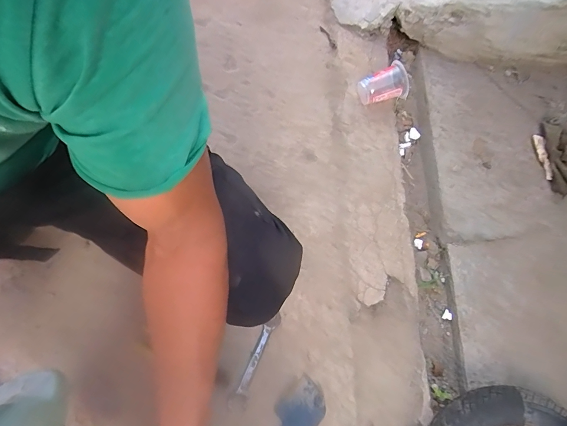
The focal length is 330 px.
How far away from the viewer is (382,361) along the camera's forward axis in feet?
2.243

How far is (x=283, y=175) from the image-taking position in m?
0.769

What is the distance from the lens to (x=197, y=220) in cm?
30.3

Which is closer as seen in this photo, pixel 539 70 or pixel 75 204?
pixel 75 204

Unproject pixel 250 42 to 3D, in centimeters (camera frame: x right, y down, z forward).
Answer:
(-9.0, -46.9, 90.6)

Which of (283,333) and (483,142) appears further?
(483,142)

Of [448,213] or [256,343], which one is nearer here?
[256,343]

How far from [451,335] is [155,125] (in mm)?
759

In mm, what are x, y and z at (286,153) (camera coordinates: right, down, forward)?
(8, -143, 788)

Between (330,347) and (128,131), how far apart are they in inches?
23.67

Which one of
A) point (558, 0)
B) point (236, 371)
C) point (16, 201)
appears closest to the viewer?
point (16, 201)

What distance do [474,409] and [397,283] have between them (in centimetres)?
25.5

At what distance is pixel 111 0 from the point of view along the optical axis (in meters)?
0.137

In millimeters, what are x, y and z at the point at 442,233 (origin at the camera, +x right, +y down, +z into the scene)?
(366, 48, 760)

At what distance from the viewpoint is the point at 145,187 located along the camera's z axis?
0.753 ft

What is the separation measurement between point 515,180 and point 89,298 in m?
0.990

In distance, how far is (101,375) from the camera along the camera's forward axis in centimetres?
64.0

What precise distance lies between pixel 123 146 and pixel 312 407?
0.626 meters

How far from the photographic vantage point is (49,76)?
147 mm

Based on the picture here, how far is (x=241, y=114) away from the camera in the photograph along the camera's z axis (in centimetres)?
80.1

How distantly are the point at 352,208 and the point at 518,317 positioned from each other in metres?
0.418

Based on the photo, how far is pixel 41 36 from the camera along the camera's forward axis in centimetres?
13.3

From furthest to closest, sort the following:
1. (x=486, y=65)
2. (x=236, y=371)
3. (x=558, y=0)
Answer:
(x=486, y=65) → (x=558, y=0) → (x=236, y=371)
